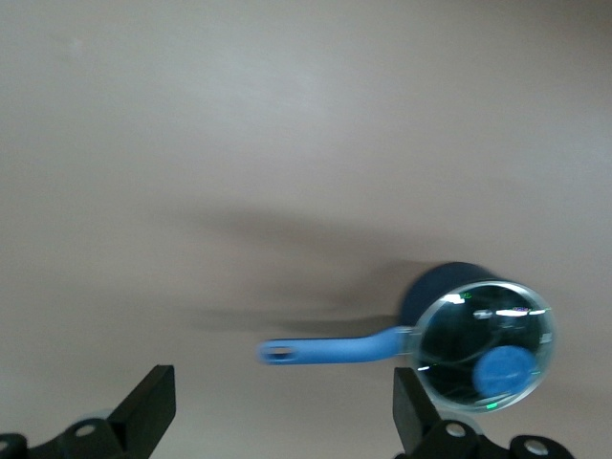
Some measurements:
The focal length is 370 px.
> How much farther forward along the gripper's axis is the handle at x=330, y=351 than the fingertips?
9 inches.
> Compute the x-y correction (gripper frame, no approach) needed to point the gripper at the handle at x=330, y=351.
Right 1 inch, down 3 inches.
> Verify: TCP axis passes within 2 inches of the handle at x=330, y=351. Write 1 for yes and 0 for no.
0
